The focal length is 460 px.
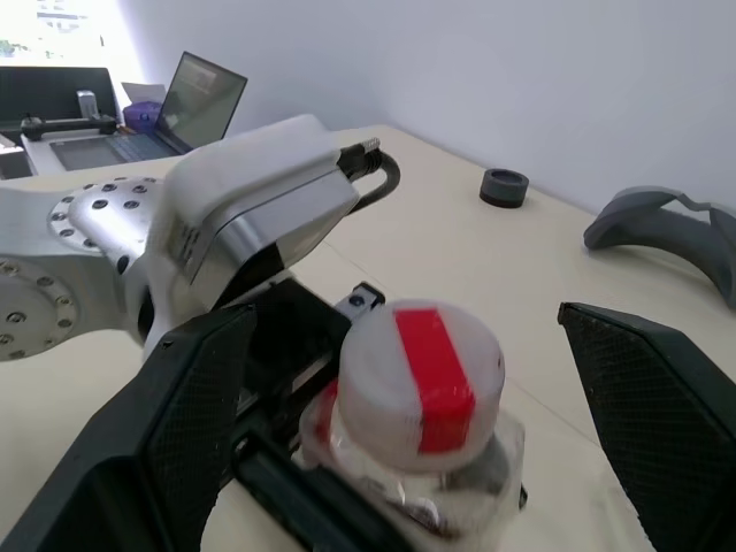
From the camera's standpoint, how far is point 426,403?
97 millimetres

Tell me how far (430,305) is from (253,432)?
0.063 metres

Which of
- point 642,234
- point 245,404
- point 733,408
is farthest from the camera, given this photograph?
point 642,234

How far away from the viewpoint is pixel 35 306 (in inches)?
6.85

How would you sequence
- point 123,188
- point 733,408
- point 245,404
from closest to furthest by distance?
point 733,408, point 245,404, point 123,188

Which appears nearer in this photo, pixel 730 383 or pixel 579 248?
pixel 730 383

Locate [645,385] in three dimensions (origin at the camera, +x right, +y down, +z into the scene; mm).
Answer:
(46, 18, 72)

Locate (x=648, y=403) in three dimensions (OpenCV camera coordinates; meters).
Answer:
(0.046, 0.021, 0.072)

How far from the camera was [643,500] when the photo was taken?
73 millimetres

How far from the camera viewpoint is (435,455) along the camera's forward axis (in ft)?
0.342

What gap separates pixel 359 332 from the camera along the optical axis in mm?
113

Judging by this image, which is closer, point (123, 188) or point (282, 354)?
point (282, 354)

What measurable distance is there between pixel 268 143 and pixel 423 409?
0.073 m

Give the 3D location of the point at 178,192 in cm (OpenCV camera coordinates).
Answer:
(-4.2, -1.8, 10.2)

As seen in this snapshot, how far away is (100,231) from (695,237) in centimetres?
56.9

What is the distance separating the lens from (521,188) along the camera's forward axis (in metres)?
0.633

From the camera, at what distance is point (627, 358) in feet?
0.256

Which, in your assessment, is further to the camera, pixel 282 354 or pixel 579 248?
pixel 579 248

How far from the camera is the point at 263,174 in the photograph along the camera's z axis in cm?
10.6

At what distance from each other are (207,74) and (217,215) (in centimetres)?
112.1

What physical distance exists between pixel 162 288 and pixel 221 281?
3.2cm

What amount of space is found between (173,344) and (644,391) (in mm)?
77

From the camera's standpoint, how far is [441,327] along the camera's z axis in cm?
11.3
